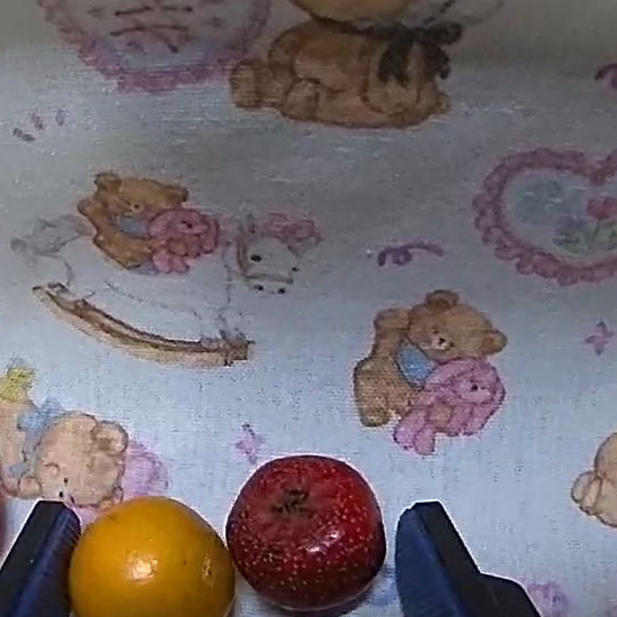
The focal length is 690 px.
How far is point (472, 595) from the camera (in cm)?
8.4
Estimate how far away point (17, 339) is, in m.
0.140
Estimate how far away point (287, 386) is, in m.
0.135
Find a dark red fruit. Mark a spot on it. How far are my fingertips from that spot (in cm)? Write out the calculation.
Where the fingertips would meet: pixel (244, 526), depth ≈ 12.9 cm
Dark red fruit: pixel (303, 530), depth ≈ 10.9 cm
Forward = object depth - fingertip depth = 10.9 - 12.9 = -2.0 cm
Right of the fingertips ≈ 0.9 cm
Down from the fingertips ≈ -0.5 cm
Straight-line distance = √(forward² + right² + down²) = √((-2.0)² + 0.9² + (-0.5)²) = 2.2 cm
